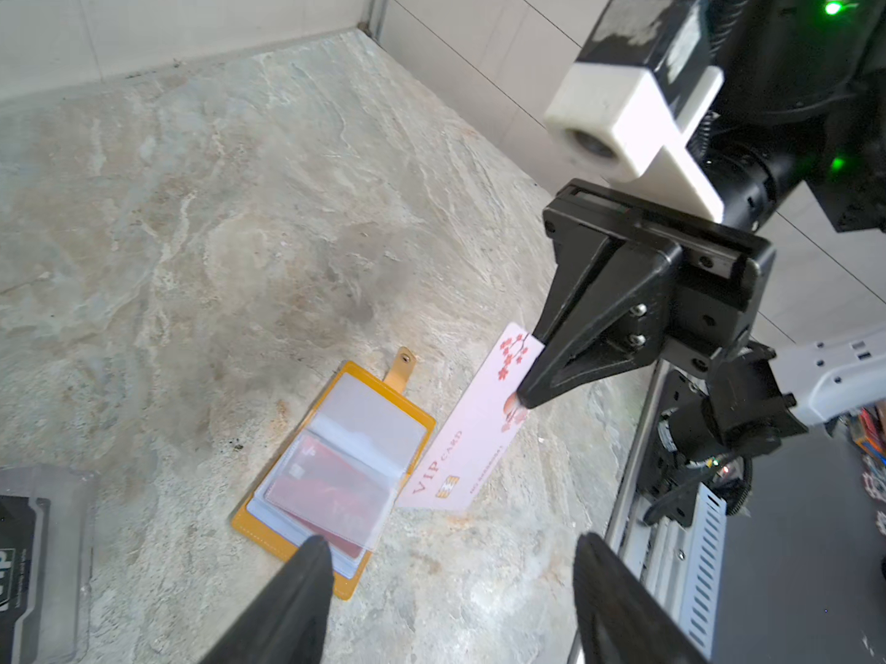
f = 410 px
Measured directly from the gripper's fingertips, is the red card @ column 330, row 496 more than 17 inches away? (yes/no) No.
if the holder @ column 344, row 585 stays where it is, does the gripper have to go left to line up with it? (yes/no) Yes.
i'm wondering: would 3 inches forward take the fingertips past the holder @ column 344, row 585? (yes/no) No.
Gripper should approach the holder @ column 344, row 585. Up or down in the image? down
